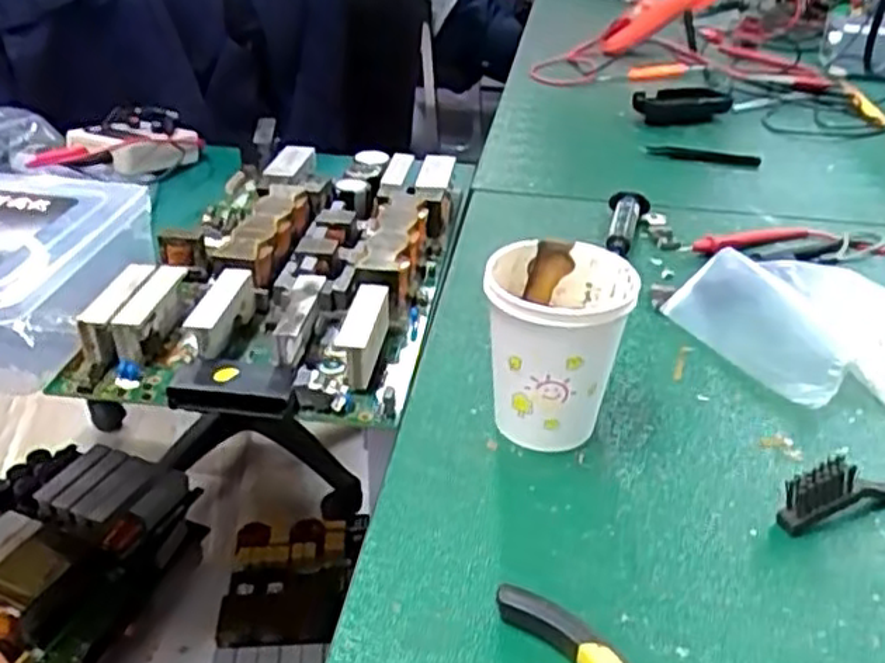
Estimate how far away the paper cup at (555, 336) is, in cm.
42.5
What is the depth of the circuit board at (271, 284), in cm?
58.9
